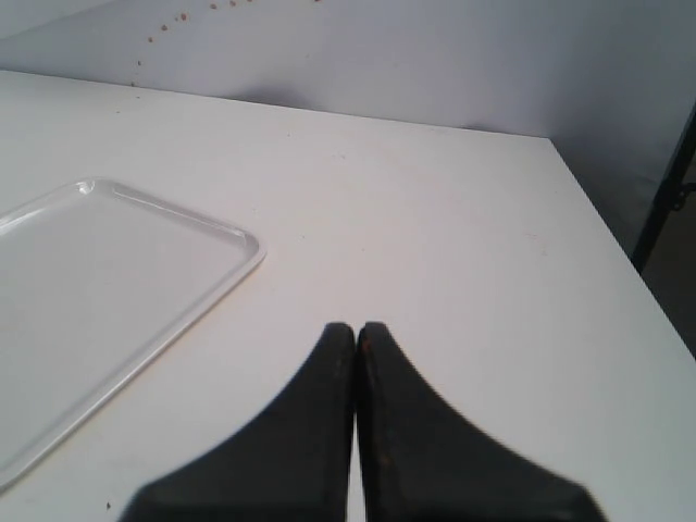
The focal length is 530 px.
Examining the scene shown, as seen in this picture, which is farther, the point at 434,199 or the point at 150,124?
the point at 150,124

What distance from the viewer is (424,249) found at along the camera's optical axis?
1.565 feet

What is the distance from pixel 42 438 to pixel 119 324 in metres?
0.089

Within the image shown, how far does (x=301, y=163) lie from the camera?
0.589 m

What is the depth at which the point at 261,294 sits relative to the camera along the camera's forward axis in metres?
0.400

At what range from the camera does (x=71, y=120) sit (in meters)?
0.605

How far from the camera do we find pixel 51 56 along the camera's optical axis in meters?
0.696

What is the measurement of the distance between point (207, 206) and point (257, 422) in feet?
1.428

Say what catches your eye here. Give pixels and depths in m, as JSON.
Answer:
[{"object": "dark post", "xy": [670, 186], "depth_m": 0.757}, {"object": "white tray", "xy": [234, 234], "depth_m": 0.450}]

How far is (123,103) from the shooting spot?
26.16 inches

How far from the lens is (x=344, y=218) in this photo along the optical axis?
50.5 cm

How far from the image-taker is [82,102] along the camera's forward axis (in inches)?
25.55

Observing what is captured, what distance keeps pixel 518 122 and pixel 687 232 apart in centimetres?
37.8

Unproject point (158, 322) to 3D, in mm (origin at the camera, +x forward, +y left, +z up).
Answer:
(361, 126, -57)

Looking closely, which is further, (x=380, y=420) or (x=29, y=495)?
(x=29, y=495)

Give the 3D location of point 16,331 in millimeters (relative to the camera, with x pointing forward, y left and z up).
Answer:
(340, 207, -58)

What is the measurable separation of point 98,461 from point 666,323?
0.416 meters

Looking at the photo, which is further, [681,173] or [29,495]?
[681,173]
